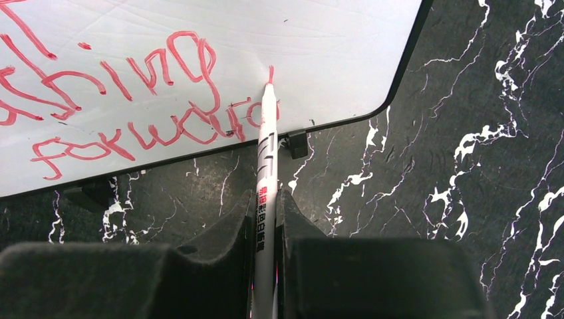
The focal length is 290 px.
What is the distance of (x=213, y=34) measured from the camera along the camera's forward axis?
0.392 feet

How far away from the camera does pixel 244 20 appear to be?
116mm

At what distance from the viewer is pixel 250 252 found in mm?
103

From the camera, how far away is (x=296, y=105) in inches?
6.65

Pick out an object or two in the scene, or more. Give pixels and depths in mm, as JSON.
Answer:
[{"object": "white marker", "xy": [266, 153], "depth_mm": 146}, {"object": "board", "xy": [319, 40], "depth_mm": 130}]

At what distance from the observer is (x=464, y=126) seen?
257mm

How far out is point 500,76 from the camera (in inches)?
9.97

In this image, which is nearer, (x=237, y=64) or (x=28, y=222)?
(x=237, y=64)

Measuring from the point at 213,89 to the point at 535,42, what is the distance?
0.943ft

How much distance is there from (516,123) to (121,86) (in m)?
0.317

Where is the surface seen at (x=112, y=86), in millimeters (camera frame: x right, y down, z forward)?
(-80, -36, 135)

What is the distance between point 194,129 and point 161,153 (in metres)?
0.034

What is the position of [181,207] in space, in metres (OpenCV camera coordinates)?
(-0.084, 0.037, 0.240)

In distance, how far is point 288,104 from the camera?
0.168m

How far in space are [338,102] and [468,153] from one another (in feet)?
0.541

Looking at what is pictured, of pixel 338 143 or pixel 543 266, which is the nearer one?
pixel 338 143

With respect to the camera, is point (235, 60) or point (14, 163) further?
point (14, 163)

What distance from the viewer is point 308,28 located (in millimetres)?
124
